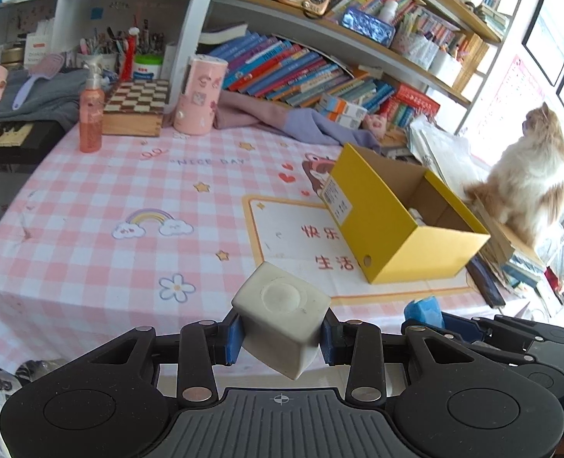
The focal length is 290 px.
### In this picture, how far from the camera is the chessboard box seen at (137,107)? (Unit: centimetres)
48.2 cm.

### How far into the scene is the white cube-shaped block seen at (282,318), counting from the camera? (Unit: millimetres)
It's 114 mm away.

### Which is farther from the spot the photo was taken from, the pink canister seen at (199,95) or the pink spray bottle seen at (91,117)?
That's the pink canister.

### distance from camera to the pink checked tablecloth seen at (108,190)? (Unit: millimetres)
The depth is 360 mm.

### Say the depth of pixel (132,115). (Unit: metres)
0.460 m or so.

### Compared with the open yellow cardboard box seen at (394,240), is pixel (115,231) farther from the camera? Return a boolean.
False

